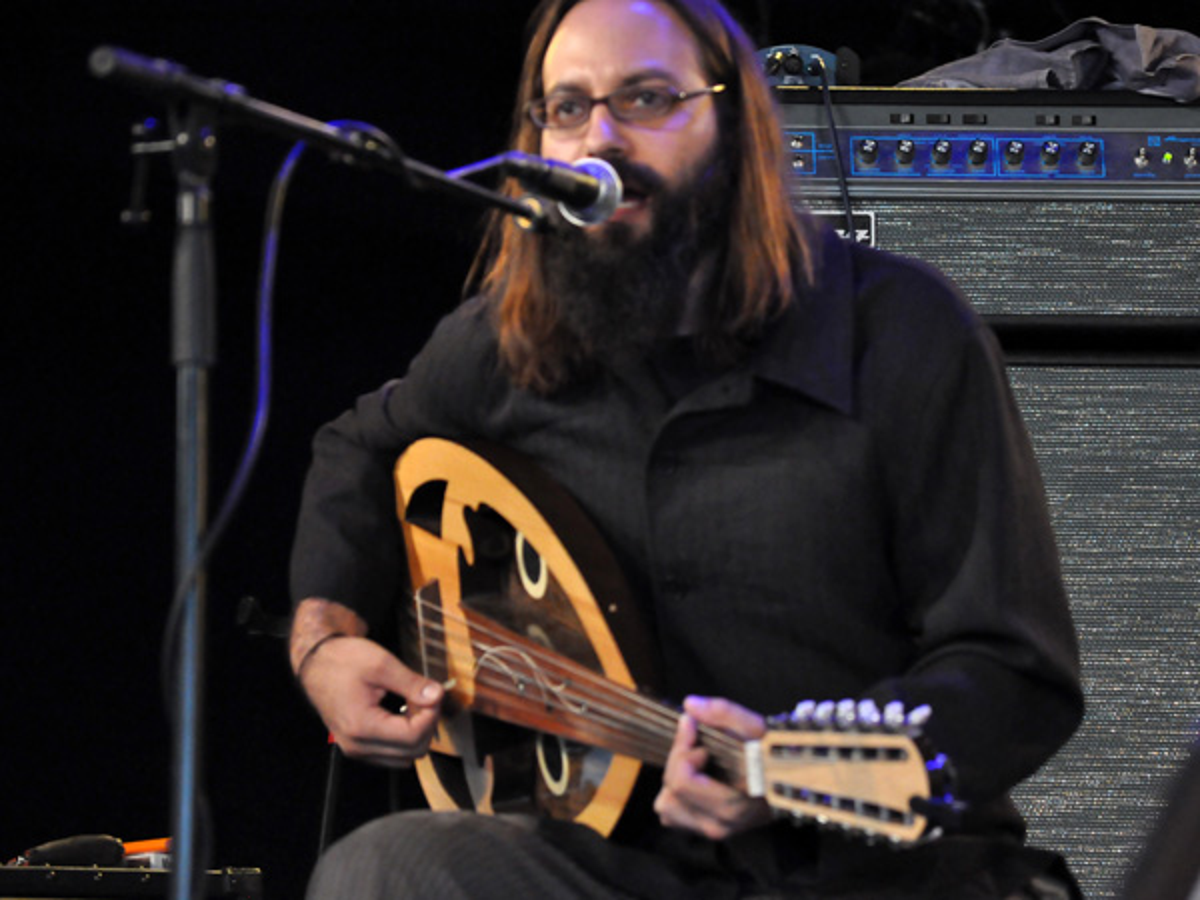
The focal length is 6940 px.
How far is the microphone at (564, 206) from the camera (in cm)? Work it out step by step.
Opposite edges: (513, 177), (621, 181)
Actual size parallel to the image plane ~ 9.0 cm
Size in pixels = sqrt((621 - 513)**2 + (181 - 177)**2) = 108 px
Depth = focal length * actual size / size in pixels = 6940 * 9.0 / 108 = 578.3 cm
